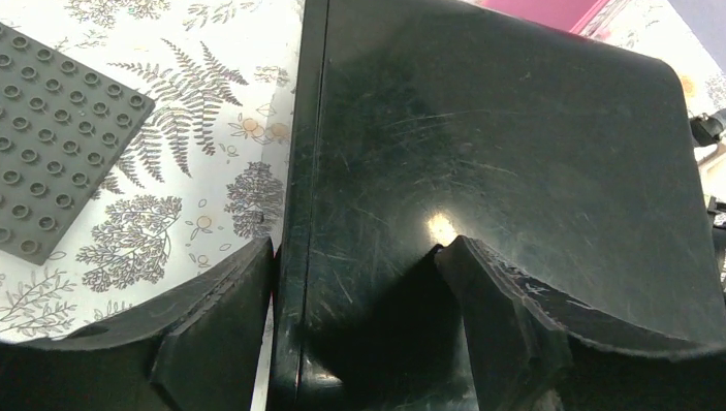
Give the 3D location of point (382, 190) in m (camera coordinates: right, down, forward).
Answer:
(0.007, -0.005, 0.148)

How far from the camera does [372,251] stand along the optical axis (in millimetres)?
141

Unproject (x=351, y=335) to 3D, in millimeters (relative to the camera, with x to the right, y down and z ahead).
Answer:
(-3, 38, 133)

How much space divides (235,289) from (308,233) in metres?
0.041

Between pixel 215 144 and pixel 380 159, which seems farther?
pixel 215 144

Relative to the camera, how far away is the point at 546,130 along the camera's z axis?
180 mm

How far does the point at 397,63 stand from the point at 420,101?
0.056 feet

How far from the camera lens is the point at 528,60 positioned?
18.8cm

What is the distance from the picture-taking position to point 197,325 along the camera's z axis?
0.256ft

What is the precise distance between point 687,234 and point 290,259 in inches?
6.88

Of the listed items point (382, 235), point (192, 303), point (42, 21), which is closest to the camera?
point (192, 303)

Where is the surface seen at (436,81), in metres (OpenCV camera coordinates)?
(0.028, -0.048, 0.168)

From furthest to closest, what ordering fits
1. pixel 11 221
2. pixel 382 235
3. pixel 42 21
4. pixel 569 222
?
1. pixel 42 21
2. pixel 11 221
3. pixel 569 222
4. pixel 382 235

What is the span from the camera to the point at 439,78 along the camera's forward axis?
16.9cm

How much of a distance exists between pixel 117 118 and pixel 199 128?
0.053 metres

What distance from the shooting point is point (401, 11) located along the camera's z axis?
0.564ft

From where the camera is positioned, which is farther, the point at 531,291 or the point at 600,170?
the point at 600,170

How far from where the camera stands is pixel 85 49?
1.045 feet

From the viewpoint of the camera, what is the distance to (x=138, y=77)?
32.4 cm

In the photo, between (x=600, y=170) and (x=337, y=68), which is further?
(x=600, y=170)

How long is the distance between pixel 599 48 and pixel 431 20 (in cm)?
9.0

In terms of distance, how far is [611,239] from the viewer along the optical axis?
17.7cm

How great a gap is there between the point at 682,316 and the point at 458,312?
0.337ft
